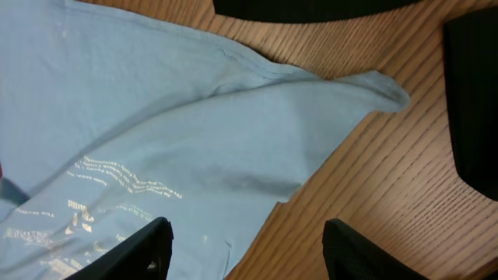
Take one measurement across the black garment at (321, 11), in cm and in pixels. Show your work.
True size ≈ 14.2 cm
Opposite edges: (215, 11), (385, 11)
Size in pixels = 385 − 215 = 170 px
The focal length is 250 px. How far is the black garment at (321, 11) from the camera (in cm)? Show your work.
Distance from the camera = focal length × true size ÷ size in pixels = 250 × 14.2 ÷ 170 = 20.9 cm
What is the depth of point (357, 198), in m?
0.247
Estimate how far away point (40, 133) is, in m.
0.348
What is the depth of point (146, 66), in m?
0.270
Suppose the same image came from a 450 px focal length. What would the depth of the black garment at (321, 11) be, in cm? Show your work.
Distance from the camera = focal length × true size ÷ size in pixels = 450 × 14.2 ÷ 170 = 37.6 cm
